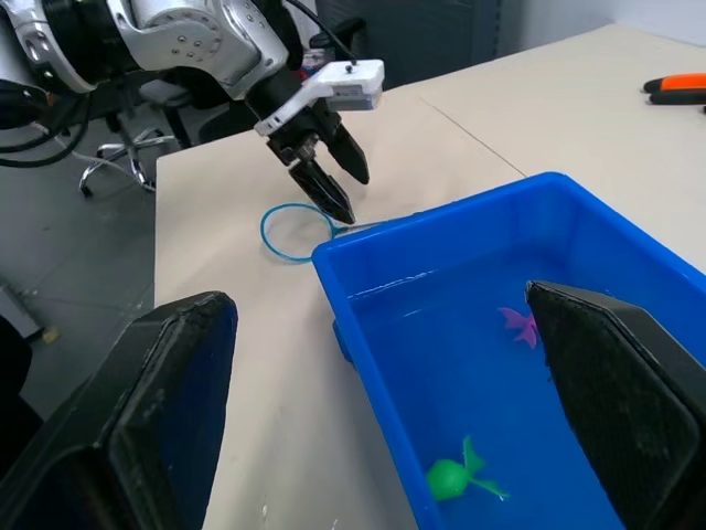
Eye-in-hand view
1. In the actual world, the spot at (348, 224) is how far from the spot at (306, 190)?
~0.048m
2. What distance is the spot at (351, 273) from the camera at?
~0.310m
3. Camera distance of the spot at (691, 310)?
~0.222m
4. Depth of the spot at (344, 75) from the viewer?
~0.322m
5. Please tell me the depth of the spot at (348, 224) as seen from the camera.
~0.380m
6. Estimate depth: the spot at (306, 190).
~0.362m
